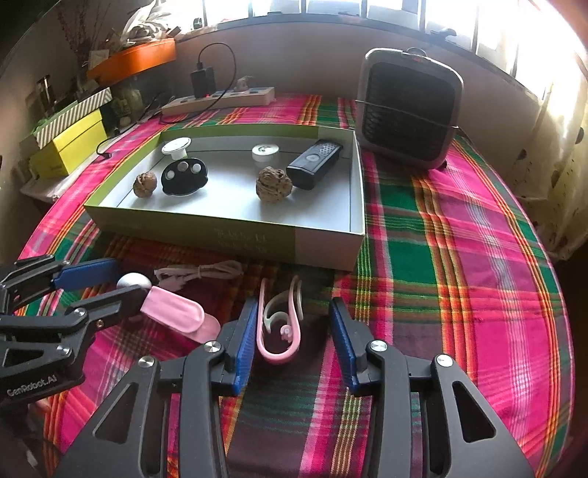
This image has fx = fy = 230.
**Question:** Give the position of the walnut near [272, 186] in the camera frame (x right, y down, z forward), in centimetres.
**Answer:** (-1.5, -4.5, 16.5)

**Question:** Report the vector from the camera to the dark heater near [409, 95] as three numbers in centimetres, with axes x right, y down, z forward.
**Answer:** (11.9, -15.3, 16.9)

